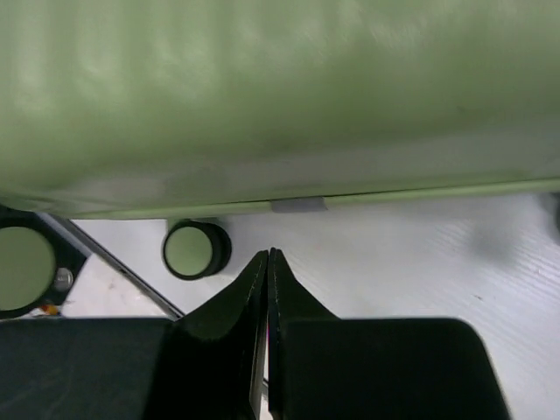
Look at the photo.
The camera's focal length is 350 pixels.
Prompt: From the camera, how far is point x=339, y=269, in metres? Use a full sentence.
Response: In this image, the depth of point x=339, y=269 is roughly 0.326 metres.

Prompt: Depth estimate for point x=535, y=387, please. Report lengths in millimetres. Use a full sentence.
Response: The distance between the lens and point x=535, y=387 is 270 millimetres.

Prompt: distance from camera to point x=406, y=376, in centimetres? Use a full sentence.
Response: From where the picture was taken, point x=406, y=376 is about 3.1 centimetres away.

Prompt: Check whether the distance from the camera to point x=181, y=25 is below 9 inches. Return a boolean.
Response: true

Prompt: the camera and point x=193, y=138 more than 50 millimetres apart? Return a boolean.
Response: true

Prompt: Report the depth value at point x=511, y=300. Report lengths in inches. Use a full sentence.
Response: The camera sees point x=511, y=300 at a depth of 11.0 inches.

